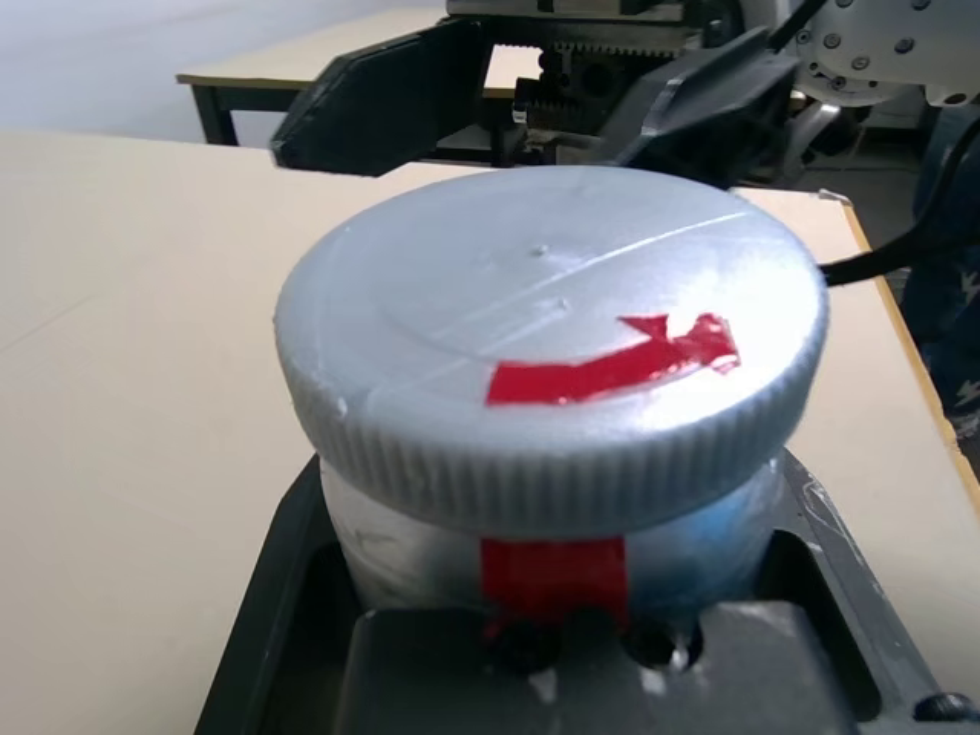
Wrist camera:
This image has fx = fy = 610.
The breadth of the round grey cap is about 57 mm.
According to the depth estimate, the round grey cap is 74 mm from the camera.
